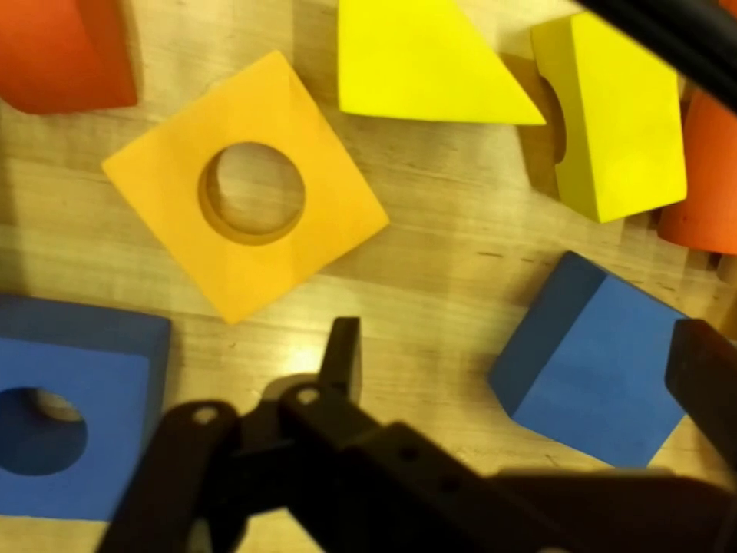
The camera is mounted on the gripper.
I'm about to grab the plain blue block at [603, 377]. How wide is it (inches)? Number only. Answer: 3.3
What is the direct line distance between the plain blue block at [603, 377] and the yellow triangle at [420, 69] (inches)? Number only. Answer: 5.9
What's nearer the camera in this picture, the notched yellow block at [632, 123] or the plain blue block at [603, 377]? Answer: notched yellow block
